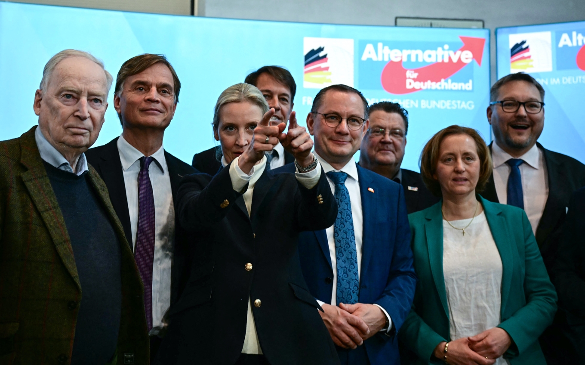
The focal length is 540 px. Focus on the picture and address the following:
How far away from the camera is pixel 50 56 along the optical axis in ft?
14.9

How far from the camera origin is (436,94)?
489 cm

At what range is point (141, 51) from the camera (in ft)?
15.5

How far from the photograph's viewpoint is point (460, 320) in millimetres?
2641

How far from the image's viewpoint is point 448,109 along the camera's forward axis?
488 centimetres

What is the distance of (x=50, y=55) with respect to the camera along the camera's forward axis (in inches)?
179

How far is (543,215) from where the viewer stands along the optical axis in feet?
10.4

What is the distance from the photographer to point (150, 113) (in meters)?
2.49

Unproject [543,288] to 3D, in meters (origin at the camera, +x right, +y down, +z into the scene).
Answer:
(1.26, 0.53, 2.72)

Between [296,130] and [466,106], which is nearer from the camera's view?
[296,130]

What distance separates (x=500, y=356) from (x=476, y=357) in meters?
0.16

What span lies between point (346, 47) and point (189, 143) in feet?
5.45

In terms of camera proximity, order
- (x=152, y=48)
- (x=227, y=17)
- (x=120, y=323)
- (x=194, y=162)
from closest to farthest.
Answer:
(x=120, y=323) → (x=194, y=162) → (x=152, y=48) → (x=227, y=17)

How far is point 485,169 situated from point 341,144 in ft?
2.91

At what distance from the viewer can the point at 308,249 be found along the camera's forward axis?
2.42 m

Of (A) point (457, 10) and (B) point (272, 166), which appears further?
(A) point (457, 10)

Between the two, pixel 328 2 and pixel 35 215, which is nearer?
pixel 35 215

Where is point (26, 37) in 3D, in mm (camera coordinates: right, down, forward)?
(-2226, -1209, 4516)

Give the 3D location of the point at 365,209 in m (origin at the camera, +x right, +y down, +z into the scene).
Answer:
(0.35, 0.13, 2.55)

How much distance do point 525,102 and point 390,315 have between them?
183 cm

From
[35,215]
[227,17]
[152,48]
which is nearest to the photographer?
[35,215]

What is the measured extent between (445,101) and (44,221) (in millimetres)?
3966

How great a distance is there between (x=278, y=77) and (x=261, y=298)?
1.85 m
